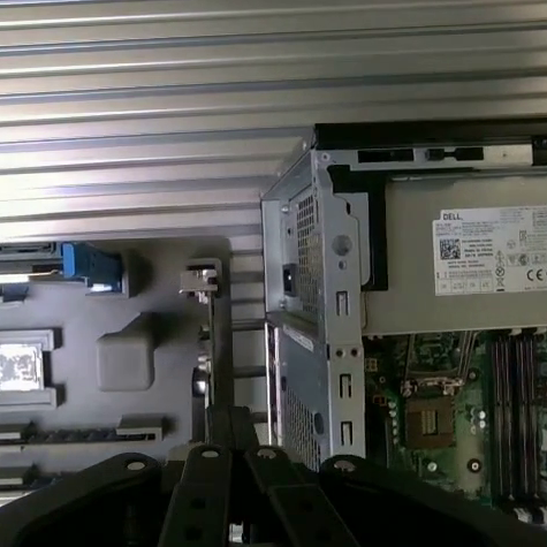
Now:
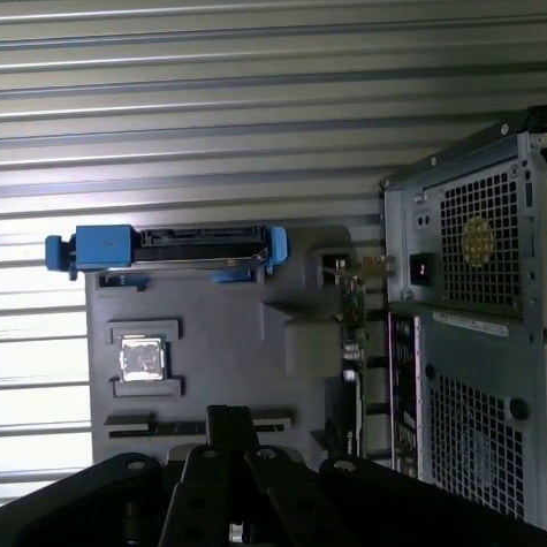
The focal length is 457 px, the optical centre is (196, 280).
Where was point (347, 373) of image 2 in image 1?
[199, 384]
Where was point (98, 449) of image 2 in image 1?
out of view
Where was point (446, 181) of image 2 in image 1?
[299, 192]
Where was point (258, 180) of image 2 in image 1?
[138, 190]
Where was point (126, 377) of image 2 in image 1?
[2, 386]
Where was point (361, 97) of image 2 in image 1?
[240, 107]
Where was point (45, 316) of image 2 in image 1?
out of view
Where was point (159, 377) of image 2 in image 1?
[35, 386]
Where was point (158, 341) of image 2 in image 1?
[33, 350]
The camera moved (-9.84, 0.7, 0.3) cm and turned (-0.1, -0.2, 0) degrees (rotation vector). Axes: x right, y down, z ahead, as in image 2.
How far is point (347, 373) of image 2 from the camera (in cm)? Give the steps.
Match in image 1: (199, 384)
Lens distortion: small
Corrected for the turn = (199, 384) rotated by (0.1, 0.2, 0) degrees = (201, 383)
Parallax in x = 201 - 347 = -146 px
Pixels from centre = 201 - 196 = 5 px
Depth = (focal length * move right - pixels from centre * move ahead) / parallax = (457 * (-9.84) - 5 * 0.3) / (-146) = (-4496.88 - 1.5) / (-146) = -4498.38 / (-146) = 30.8 cm
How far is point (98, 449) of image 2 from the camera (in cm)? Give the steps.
Match in image 1: out of view, so can't triangulate
Estimated depth ~ 37.1 cm
